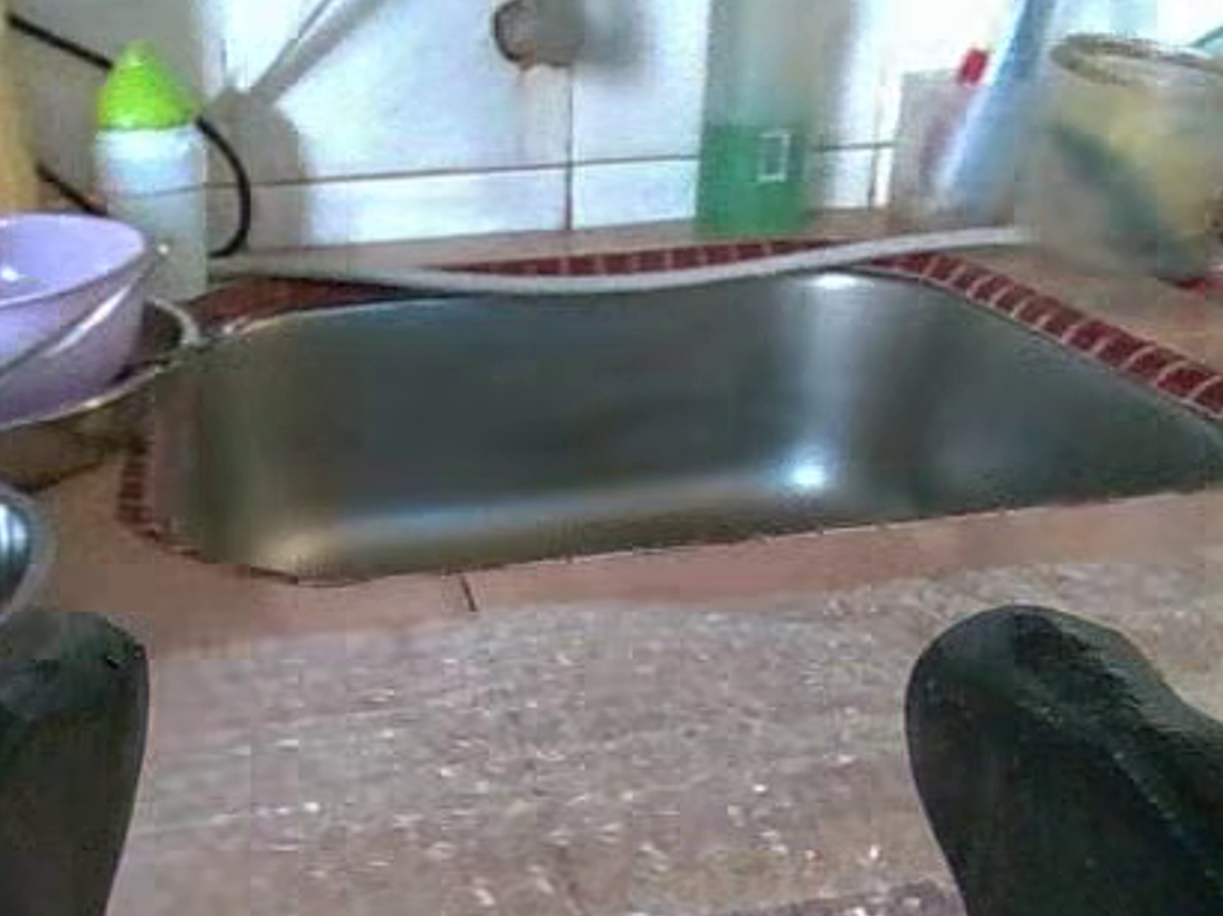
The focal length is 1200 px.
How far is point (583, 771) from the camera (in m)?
0.26
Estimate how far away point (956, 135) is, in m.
0.65
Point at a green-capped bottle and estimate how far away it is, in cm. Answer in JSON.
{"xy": [159, 165], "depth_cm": 55.0}
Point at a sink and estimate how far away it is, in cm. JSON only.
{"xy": [681, 422], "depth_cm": 67.1}
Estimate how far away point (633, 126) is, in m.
0.69
